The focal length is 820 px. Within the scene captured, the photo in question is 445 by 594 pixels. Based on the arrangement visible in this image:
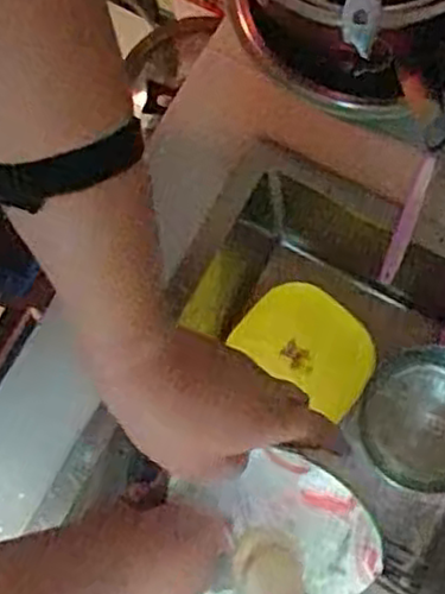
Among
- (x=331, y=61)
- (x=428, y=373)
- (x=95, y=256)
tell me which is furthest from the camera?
(x=428, y=373)

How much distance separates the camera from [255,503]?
0.578 m

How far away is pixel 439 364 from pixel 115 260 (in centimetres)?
46.7

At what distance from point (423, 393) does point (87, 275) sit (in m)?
0.474

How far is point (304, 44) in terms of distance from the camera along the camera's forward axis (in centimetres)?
65.1

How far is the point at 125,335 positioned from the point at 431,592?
484 mm

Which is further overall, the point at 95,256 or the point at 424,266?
the point at 424,266

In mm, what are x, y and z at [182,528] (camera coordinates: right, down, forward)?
(-25, 149, 555)

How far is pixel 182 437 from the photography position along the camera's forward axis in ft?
1.571

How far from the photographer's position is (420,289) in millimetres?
862

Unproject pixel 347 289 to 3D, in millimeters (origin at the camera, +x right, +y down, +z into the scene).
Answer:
(139, -9, 908)

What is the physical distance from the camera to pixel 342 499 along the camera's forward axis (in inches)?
22.17

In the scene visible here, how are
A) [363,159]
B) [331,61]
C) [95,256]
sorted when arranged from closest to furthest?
[95,256] < [331,61] < [363,159]

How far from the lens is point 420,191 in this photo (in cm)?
69.8

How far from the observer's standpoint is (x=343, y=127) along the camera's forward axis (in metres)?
0.715

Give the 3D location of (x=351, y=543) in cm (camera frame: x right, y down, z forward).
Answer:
(8.8, 16.5, 56.1)

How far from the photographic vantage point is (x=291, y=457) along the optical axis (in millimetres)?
573

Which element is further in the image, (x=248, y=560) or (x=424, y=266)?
(x=424, y=266)

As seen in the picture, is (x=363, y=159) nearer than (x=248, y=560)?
No

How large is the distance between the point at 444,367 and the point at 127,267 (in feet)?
1.514

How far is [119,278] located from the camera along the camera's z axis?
0.467 m

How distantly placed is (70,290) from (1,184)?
7.0 centimetres

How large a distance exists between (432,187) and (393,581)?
389 millimetres
